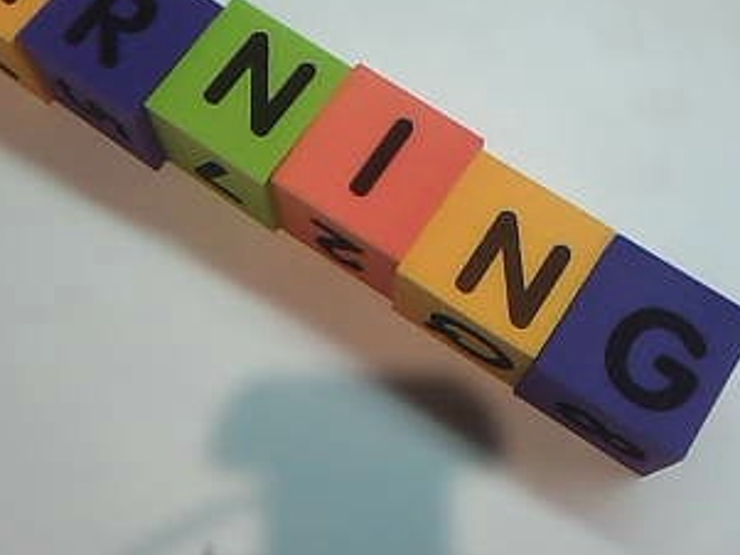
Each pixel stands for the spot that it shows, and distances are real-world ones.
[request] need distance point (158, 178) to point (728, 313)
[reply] 20.4 centimeters
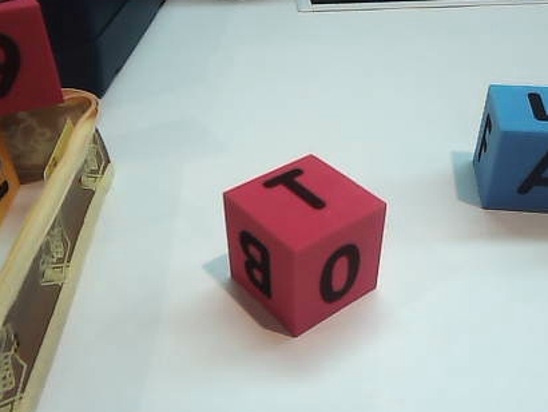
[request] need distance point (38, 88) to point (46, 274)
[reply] 10.5 centimeters
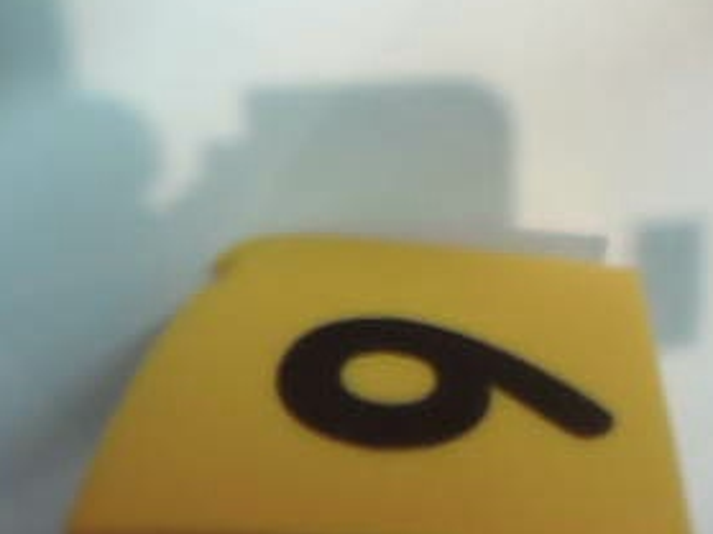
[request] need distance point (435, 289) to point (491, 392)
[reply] 2.0 centimeters
